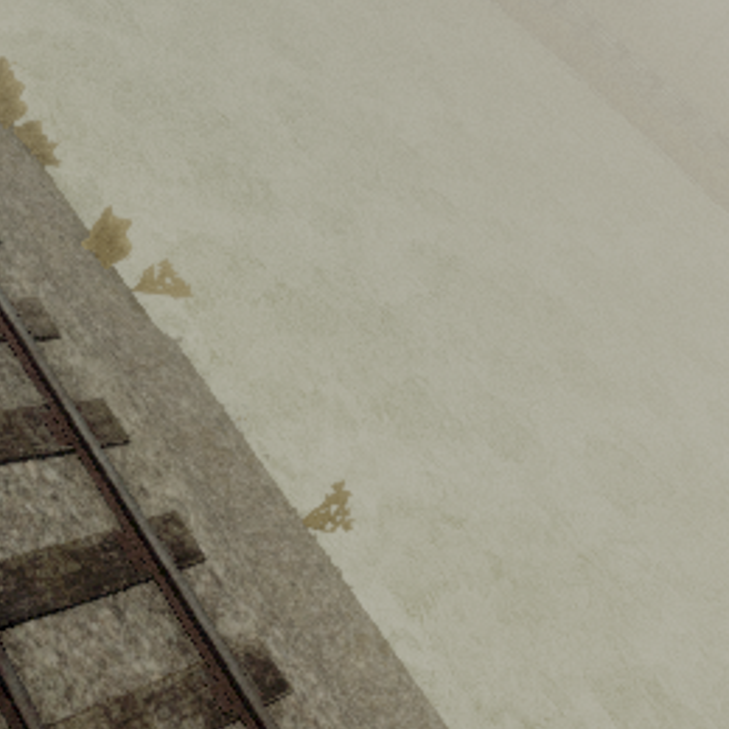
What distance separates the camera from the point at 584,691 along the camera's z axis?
11.0m

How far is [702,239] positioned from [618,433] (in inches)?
571

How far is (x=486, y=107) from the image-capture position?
26.8 meters

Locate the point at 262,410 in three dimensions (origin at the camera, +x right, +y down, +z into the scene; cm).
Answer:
(-130, 64, 1204)

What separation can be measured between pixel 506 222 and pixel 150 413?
13.7 meters

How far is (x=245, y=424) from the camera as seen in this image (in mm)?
11672

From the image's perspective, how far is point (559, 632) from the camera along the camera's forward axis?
1160cm

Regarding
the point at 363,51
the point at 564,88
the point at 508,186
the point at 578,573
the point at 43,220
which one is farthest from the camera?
the point at 564,88

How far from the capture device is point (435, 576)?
11.3 metres

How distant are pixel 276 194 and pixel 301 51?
757 centimetres

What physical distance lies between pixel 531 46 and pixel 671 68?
14481 mm

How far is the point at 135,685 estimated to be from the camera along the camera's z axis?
6891 mm

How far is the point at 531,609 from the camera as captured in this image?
11666mm

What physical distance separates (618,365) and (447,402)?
5769mm

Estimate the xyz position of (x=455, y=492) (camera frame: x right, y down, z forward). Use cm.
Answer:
(136, 186, 1276)

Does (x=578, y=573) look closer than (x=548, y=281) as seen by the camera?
Yes

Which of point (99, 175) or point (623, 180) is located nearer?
point (99, 175)

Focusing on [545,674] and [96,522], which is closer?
[96,522]

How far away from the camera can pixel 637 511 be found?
1475cm

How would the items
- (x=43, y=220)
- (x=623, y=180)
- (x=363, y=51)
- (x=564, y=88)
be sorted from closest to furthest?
(x=43, y=220), (x=363, y=51), (x=623, y=180), (x=564, y=88)

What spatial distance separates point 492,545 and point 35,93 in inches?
398

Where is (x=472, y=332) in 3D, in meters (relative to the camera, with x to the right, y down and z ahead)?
(2.07, -0.56, 16.54)

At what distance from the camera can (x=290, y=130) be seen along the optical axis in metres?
19.0
